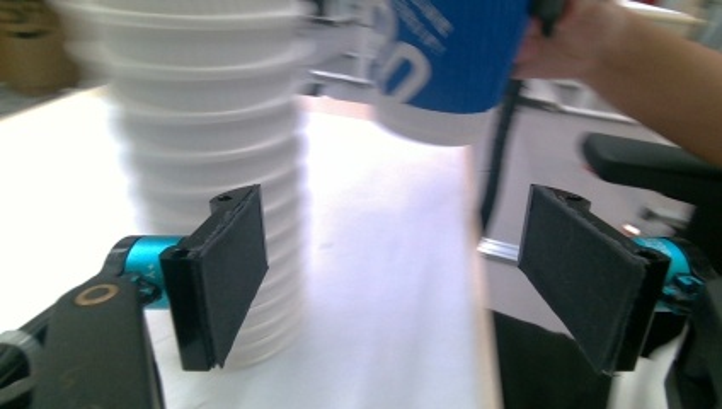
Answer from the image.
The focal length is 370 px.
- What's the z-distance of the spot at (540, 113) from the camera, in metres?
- 2.644 metres.
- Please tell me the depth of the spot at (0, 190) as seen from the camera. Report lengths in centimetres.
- The spot at (0, 190) sits about 32.2 centimetres away.
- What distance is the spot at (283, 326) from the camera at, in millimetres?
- Roughly 208 millimetres from the viewpoint.
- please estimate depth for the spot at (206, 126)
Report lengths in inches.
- Looks like 5.0 inches.
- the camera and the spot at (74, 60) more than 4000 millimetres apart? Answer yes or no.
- No
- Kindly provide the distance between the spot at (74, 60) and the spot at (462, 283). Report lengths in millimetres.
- Approximately 2793 millimetres.
